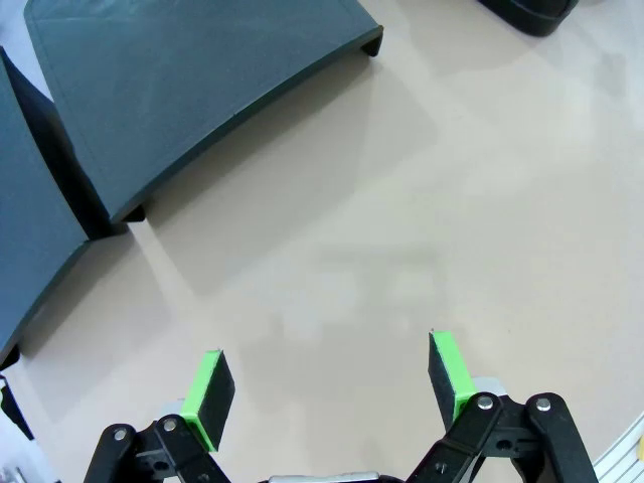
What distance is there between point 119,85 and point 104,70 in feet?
0.067

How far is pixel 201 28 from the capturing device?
198 mm

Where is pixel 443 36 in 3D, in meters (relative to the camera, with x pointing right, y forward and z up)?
(0.097, 0.255, 0.173)

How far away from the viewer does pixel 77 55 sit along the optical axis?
199 mm

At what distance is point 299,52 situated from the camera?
0.199m

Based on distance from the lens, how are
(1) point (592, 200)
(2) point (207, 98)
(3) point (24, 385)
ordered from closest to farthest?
(2) point (207, 98) → (1) point (592, 200) → (3) point (24, 385)

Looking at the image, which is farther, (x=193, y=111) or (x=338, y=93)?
(x=338, y=93)

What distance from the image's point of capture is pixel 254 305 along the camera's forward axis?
0.841ft

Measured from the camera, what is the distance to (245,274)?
0.259 meters

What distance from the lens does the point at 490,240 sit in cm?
23.7

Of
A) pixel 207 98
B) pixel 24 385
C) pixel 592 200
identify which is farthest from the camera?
pixel 24 385

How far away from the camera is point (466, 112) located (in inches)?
9.73

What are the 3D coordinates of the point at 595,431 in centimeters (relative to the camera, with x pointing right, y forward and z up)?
(21.5, 20.7, -14.6)

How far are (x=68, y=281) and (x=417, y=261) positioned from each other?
306 mm

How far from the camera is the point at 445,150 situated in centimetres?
24.7

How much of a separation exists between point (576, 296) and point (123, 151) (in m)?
0.329

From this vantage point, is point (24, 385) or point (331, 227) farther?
point (24, 385)

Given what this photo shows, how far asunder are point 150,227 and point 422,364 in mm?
232

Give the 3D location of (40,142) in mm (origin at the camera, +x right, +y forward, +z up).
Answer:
(-221, 215, 82)

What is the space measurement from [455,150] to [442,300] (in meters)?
0.107

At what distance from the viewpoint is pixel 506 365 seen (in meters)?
0.226

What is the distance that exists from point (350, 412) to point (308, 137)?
200mm

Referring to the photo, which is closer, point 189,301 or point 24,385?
point 189,301
